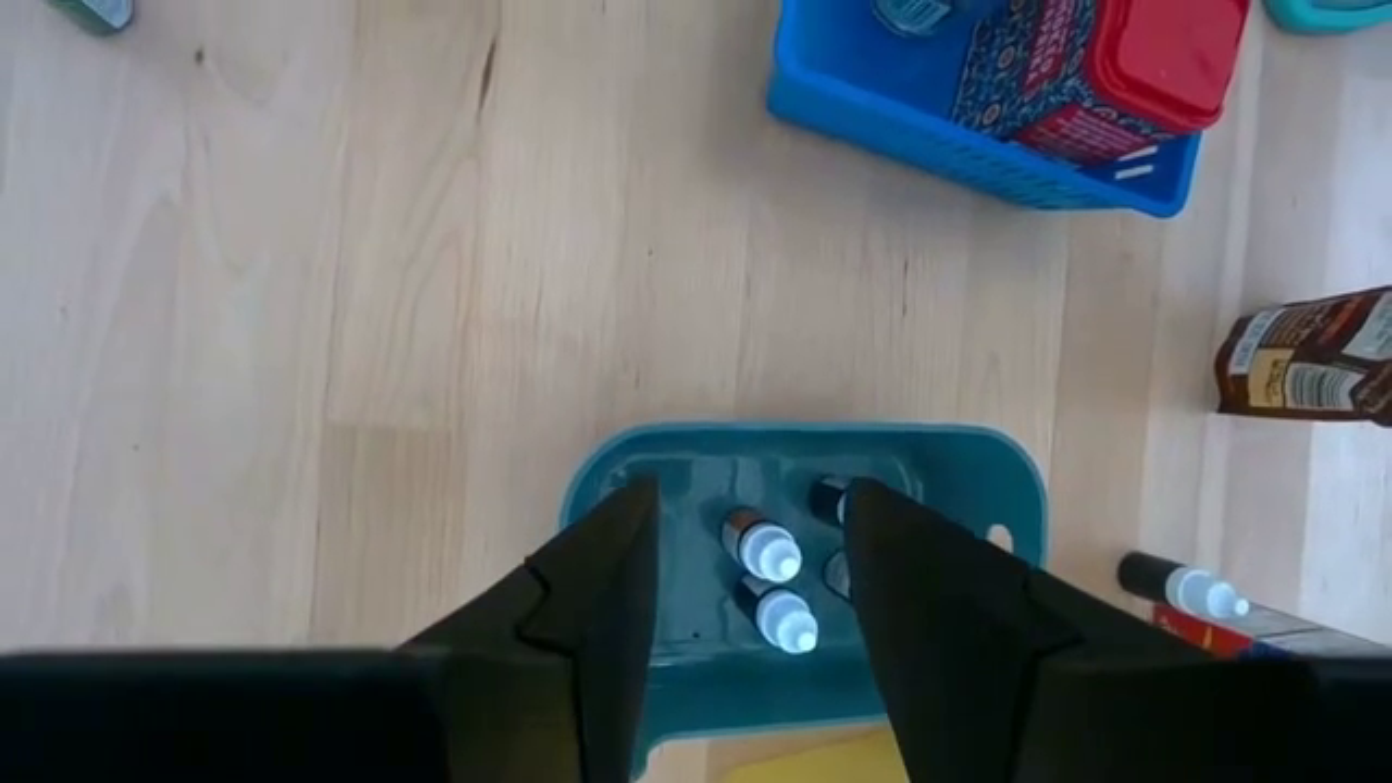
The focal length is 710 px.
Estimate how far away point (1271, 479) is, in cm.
32.3
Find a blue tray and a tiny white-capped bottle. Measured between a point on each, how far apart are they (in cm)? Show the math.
Blue tray: pixel (727, 686), depth ≈ 24.8 cm
Tiny white-capped bottle: pixel (762, 544), depth ≈ 22.8 cm
Difference in the image plane ≈ 5.5 cm
Depth difference = 24.8 − 22.8 = 2.0 cm
Total distance = √(difference in the image plane² + depth difference²) = √(5.5² + 2.0²) = 5.9 cm
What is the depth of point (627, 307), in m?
0.255
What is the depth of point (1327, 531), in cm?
33.1
